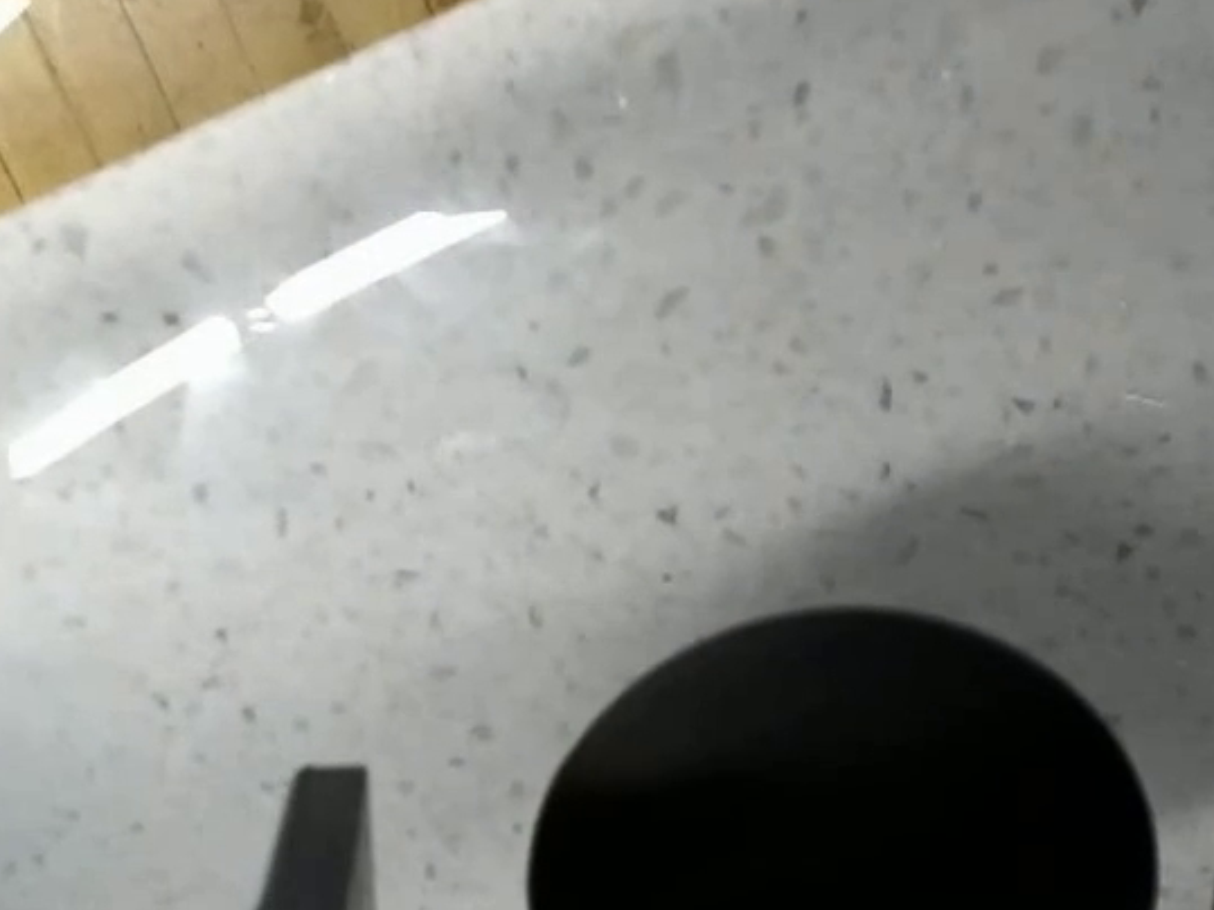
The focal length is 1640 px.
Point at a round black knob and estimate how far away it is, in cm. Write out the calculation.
Position in the image: (843, 877)
Opposite edges: (528, 879), (1156, 879)
Apparent size = 1156 - 528 = 628 px
Physical size ≈ 5.7 cm
Distance from the camera = focal length · physical size / apparent size = 1640 · 5.7 / 628 = 14.9 cm
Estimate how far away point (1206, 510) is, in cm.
20.5
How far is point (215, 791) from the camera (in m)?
0.229
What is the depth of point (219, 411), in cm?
20.7
